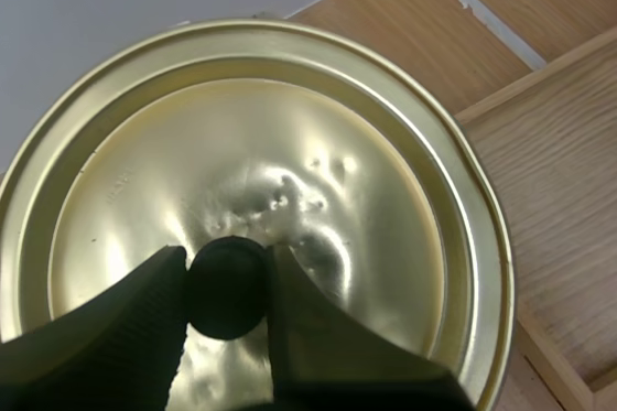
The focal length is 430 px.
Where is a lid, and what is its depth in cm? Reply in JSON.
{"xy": [278, 134], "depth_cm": 14.7}
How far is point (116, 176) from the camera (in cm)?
14.9
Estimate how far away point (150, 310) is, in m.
0.091
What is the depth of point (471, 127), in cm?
27.3
